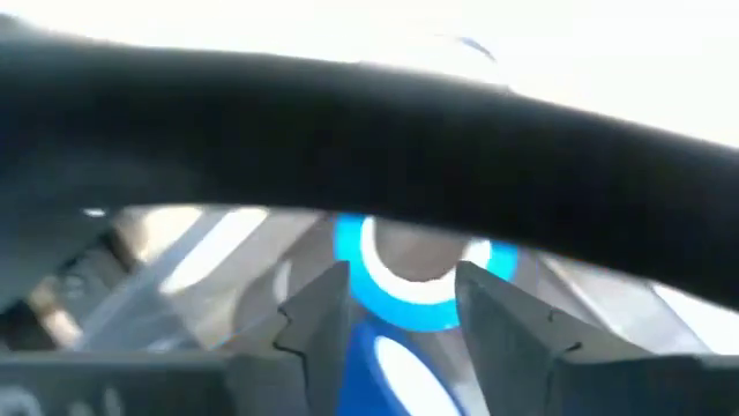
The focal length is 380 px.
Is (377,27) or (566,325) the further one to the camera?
(377,27)

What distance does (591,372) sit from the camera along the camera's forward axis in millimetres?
51

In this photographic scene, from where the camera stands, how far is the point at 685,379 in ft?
0.124

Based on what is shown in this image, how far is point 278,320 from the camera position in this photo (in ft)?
0.226

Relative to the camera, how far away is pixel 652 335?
0.499 ft

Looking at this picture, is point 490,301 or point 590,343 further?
point 490,301

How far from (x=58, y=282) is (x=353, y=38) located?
6.22 inches

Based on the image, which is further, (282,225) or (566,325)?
(282,225)

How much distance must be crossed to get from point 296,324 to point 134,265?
0.448 ft

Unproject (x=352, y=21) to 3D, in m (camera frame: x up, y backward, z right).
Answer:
(0.080, -0.156, -0.008)

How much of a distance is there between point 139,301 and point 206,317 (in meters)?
0.031

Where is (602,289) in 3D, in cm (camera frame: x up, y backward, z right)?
(-3.2, -15.3, 9.5)

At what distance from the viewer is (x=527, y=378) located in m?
0.068

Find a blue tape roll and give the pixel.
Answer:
[411, 283]

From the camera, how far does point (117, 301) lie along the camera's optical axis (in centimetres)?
16.1

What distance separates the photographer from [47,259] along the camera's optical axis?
0.481 feet

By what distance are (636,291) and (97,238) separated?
223 mm

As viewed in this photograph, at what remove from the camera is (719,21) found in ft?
0.478
